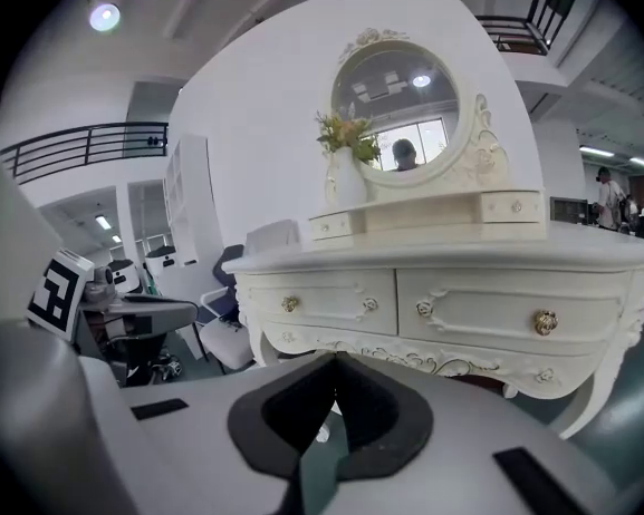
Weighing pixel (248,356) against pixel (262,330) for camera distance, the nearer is pixel (262,330).
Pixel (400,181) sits five hundred nine millimetres from the camera.
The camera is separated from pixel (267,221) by nine hundred seventy-four millimetres.
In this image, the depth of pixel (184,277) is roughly one thousand one hundred forty-one millimetres.
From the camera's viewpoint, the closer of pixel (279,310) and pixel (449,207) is pixel (279,310).
